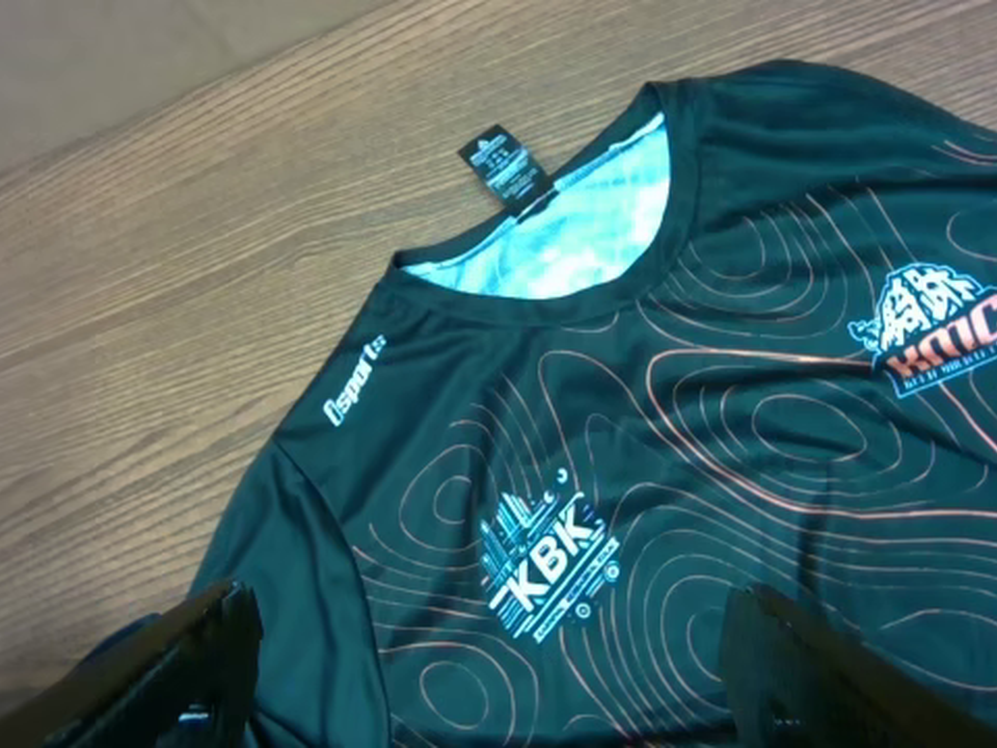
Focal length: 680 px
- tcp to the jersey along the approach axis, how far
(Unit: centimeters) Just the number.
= 23.1
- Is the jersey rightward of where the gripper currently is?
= yes
